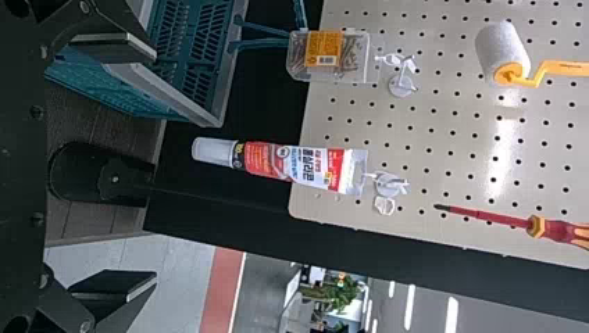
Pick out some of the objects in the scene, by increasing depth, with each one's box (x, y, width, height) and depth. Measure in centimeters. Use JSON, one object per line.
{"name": "red screwdriver", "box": [435, 204, 154, 46], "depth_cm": 31.8}
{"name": "white paint roller", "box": [475, 22, 56, 63], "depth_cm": 32.8}
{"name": "red and white tube", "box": [192, 137, 176, 59], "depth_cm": 34.6}
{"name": "white pegboard", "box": [289, 0, 300, 269], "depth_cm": 42.1}
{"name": "white plastic hook", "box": [375, 172, 33, 26], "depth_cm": 42.3}
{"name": "teal plastic basket", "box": [46, 0, 187, 121], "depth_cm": 48.7}

